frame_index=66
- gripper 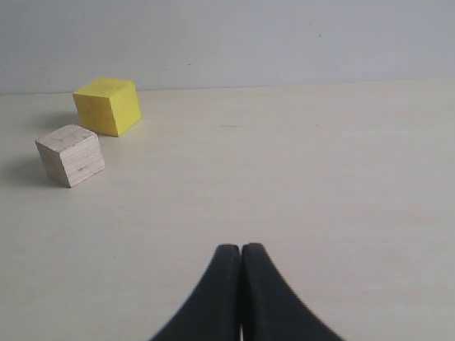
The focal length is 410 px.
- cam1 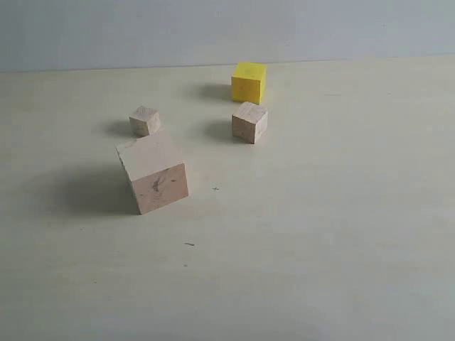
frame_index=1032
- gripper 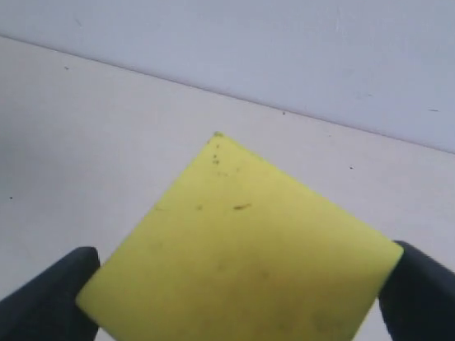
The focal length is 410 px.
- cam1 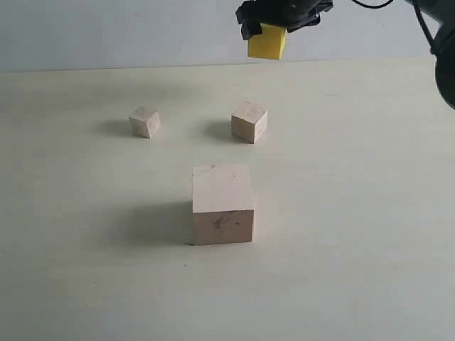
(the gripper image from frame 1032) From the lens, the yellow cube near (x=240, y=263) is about 9.4 cm away.
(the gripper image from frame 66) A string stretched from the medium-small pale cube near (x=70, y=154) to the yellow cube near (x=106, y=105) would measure 11.1 cm.
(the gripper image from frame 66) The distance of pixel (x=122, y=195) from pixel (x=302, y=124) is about 26.2 cm.
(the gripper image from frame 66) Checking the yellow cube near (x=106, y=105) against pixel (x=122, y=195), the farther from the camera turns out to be the yellow cube near (x=106, y=105).
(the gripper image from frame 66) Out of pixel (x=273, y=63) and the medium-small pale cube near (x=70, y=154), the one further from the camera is pixel (x=273, y=63).
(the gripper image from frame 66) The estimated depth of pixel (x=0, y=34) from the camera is 66.9 cm.
